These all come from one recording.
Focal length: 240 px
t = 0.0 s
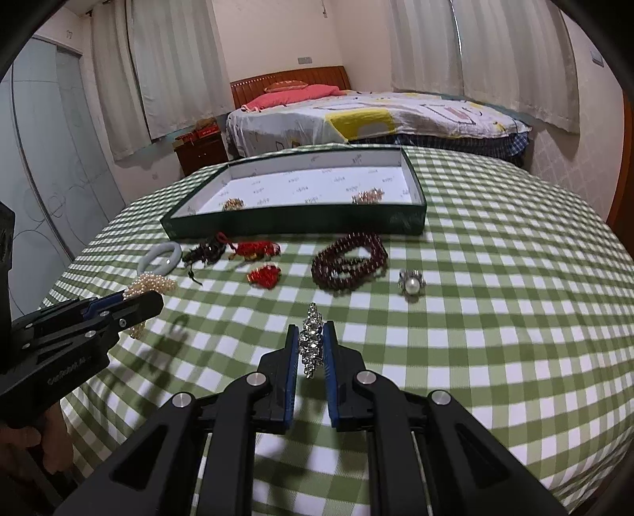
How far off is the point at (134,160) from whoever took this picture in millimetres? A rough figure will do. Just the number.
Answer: 1828
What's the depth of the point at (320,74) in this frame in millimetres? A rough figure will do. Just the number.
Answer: 2071
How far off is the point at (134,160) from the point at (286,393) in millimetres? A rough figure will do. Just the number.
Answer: 2775
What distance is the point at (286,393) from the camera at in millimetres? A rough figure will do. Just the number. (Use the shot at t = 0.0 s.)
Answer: 70
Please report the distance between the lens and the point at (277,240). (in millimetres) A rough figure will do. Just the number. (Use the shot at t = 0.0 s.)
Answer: 252
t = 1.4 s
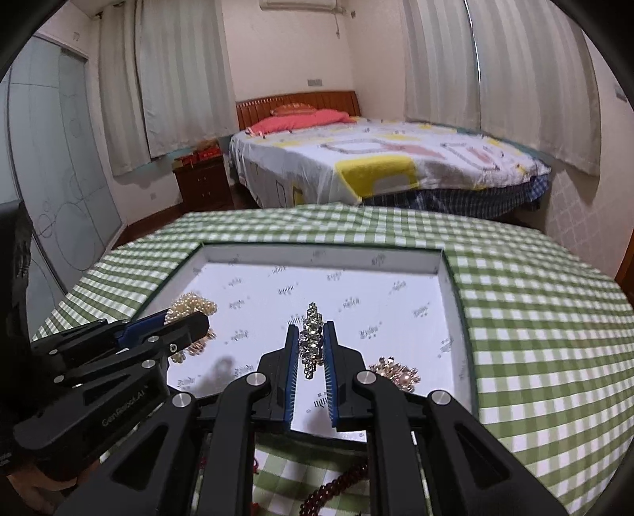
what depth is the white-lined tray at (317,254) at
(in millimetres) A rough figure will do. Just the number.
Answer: 295
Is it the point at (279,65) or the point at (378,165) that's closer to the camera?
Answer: point at (378,165)
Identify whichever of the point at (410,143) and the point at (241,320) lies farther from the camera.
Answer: point at (410,143)
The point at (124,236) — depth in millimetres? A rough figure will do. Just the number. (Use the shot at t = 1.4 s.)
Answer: 1851
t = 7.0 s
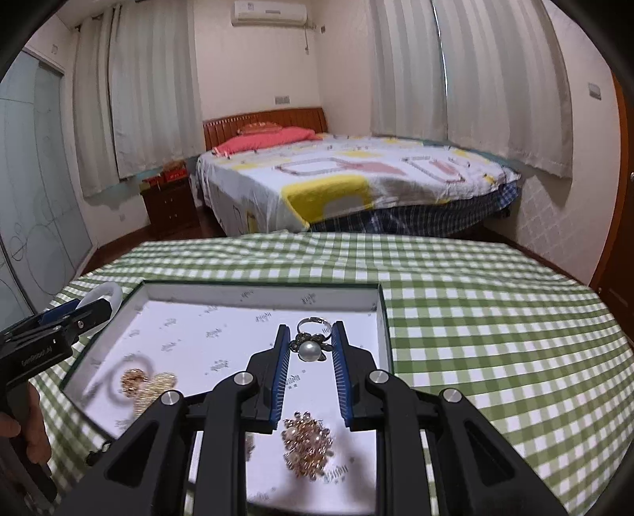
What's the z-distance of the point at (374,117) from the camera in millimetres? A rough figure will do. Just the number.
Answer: 1736
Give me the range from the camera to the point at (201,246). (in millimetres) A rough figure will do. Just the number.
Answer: 437
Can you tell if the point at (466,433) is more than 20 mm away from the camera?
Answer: yes
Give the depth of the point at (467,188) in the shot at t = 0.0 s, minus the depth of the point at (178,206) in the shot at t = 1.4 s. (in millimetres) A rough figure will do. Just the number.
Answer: -1891
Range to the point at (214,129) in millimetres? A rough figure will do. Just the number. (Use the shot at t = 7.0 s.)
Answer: 1940
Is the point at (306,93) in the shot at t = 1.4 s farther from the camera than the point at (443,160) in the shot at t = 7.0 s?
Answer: yes
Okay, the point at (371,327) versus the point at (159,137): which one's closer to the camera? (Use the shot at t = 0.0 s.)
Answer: point at (371,327)
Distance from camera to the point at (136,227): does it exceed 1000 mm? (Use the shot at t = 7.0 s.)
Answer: yes
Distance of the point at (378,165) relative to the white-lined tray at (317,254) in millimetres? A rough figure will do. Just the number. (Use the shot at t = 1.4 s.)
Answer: 329
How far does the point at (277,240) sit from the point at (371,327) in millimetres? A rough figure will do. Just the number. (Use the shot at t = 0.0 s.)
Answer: 139
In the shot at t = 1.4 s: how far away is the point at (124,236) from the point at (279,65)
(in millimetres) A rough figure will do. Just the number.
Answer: 2319
